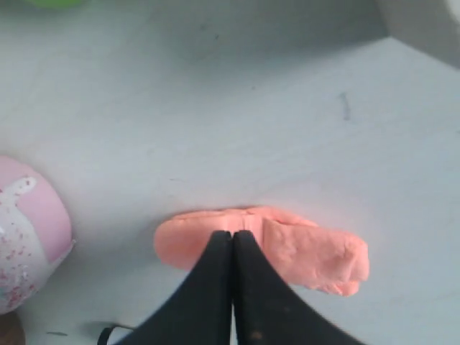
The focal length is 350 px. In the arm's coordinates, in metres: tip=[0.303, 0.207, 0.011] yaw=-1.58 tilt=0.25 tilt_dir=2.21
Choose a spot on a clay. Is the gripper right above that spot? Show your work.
Clay: at (310, 252)
Spot straight below the gripper: (241, 226)
Gap right in the picture ≈ 0.026 m
Gap up in the picture ≈ -0.002 m
Picture right, in the arm's axes = (cos(yaw), sin(yaw)) = (cos(-1.58), sin(-1.58)) = (-0.009, -1.000)
Picture up, in the arm's axes = (-sin(yaw), cos(yaw)) = (1.000, -0.009)
Move = gap right × picture right + gap up × picture up = 0.026 × (-0.009, -1.000) + (-0.002) × (1.000, -0.009) = (-0.002, -0.026) m
Goal = tip + move = (0.303, 0.207) + (-0.002, -0.026) = (0.301, 0.181) m
Length of the move = √((-0.002)² + (-0.026)²) = 0.026 m
Lined up (within 0.02 m)? 0.026 ≥ 0.02, so no
